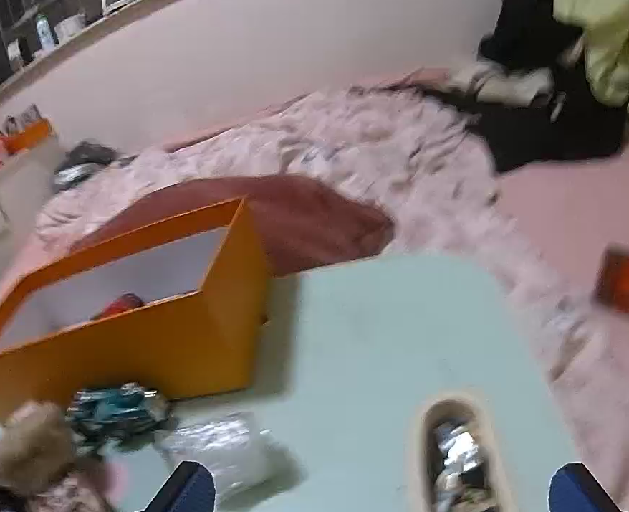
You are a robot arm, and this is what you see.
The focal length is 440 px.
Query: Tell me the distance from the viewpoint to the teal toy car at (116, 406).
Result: Estimated at 22.8 cm.
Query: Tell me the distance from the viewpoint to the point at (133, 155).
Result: Estimated at 127.1 cm.
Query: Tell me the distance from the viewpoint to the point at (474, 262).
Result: Estimated at 28.9 cm.
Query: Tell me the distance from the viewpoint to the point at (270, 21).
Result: Estimated at 123.8 cm.
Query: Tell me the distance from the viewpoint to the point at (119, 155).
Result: Estimated at 125.5 cm.
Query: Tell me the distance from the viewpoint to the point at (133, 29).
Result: Estimated at 112.0 cm.
